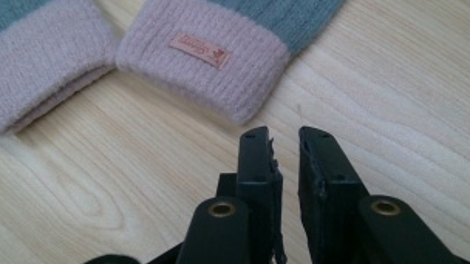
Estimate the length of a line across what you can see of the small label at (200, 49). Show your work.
Physical size ~ 3.1 cm
Edges: (174, 37), (226, 61)
Size in pixels = sqrt((226 - 174)**2 + (61 - 37)**2) = 57 px
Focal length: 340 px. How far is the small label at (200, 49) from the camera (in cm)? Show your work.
Distance from the camera = focal length * physical size / size in pixels = 340 * 3.1 / 57 = 18.5 cm
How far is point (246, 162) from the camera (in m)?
0.085
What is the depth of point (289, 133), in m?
0.179
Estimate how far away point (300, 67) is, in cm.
18.9
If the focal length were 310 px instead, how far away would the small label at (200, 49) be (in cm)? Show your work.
Distance from the camera = focal length * physical size / size in pixels = 310 * 3.1 / 57 = 16.9 cm
